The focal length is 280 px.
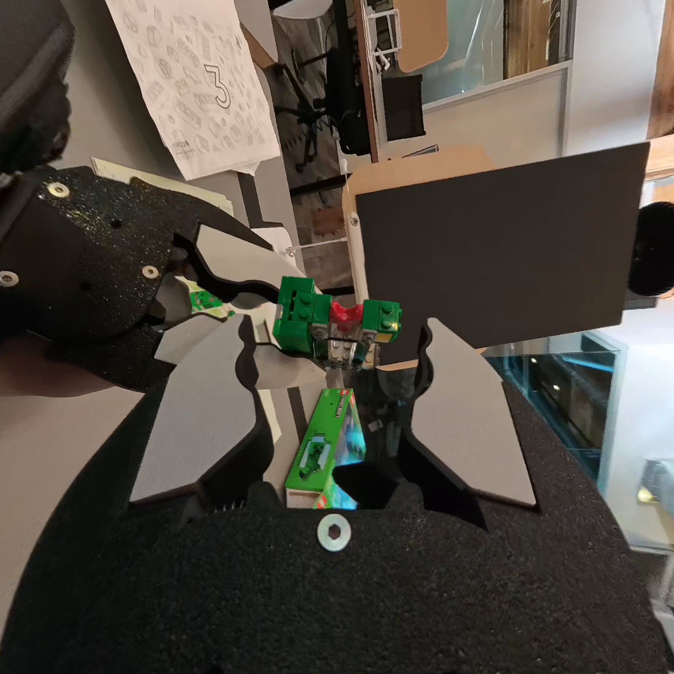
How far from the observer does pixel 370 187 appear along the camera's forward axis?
42.9 cm

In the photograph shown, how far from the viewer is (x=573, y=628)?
0.130 ft

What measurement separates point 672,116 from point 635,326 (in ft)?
6.477

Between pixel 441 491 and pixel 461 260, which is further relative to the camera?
pixel 461 260

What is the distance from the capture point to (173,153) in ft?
0.940

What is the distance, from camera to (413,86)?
2.199m

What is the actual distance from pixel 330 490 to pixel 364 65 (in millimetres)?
1782

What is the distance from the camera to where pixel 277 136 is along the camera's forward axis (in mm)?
562

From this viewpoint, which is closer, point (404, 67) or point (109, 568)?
point (109, 568)

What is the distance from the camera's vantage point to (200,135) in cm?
31.2

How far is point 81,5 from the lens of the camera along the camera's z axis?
0.783ft

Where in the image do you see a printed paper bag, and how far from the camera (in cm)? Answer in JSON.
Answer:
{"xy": [197, 84], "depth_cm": 30.6}

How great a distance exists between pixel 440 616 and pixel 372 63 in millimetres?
2105

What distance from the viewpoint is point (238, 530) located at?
49mm

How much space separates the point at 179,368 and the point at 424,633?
0.287 feet

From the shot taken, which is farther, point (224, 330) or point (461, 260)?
point (461, 260)

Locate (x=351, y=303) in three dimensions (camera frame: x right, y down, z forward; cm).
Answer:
(18.9, -43.9, 366.2)

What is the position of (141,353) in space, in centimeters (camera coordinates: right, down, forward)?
(-8.2, 0.7, 11.8)
